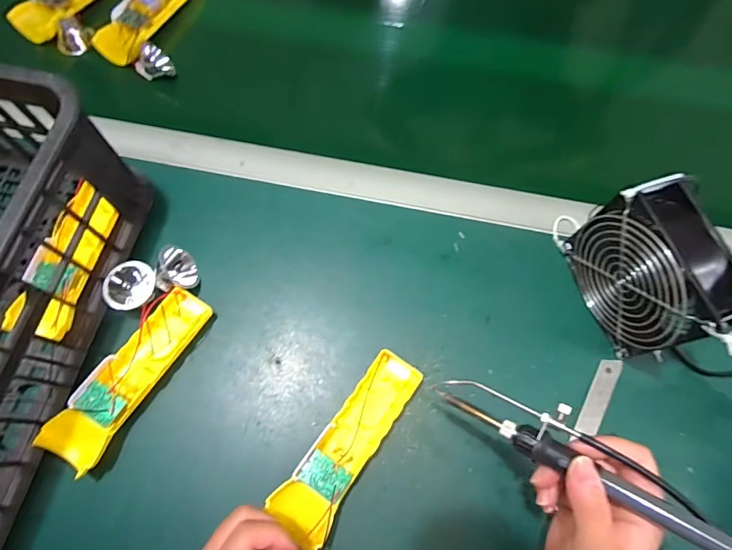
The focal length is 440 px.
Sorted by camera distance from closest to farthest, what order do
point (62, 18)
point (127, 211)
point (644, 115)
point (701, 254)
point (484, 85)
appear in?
point (701, 254), point (127, 211), point (62, 18), point (644, 115), point (484, 85)

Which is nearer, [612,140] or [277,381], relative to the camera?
[277,381]

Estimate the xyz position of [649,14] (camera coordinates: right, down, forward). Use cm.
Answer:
(57.6, -53.0, 89.5)

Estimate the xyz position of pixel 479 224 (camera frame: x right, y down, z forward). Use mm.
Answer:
(116, -52, 448)

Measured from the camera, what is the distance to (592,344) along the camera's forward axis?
404 millimetres

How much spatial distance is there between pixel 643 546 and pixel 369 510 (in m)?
0.190

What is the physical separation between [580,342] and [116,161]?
457mm

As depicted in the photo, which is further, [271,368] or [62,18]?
[62,18]

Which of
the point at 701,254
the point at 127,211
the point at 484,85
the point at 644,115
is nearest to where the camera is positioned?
the point at 701,254

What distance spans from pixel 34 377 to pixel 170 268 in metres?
0.151

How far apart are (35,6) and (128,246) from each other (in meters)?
0.347

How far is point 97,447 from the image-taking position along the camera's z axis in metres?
0.342

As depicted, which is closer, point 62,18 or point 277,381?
point 277,381

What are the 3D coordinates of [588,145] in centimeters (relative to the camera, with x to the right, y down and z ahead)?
(53.4, -31.1, 105.4)

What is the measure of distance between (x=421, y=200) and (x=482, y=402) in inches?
8.46

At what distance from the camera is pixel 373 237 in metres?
0.442

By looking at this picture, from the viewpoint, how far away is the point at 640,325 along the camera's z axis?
0.359 m

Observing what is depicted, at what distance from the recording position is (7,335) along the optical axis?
12.17 inches

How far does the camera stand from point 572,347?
15.91 inches

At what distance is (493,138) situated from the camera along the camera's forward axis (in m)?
1.191

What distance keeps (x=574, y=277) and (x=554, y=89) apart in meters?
0.852

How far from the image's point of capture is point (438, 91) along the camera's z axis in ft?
3.928

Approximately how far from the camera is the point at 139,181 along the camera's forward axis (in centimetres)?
43.3
